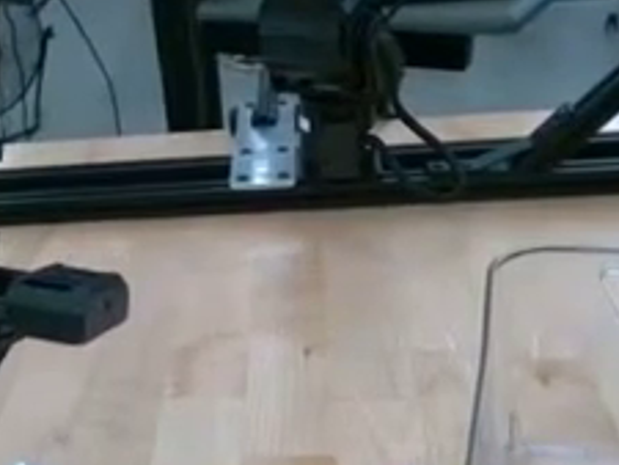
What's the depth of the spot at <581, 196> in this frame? around 70.8 cm
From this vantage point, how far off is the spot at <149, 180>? around 73.5 cm
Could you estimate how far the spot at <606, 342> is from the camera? around 54.3 cm
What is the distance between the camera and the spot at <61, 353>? around 54.7 cm
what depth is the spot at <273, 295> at around 60.0 cm
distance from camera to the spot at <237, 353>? around 54.2 cm
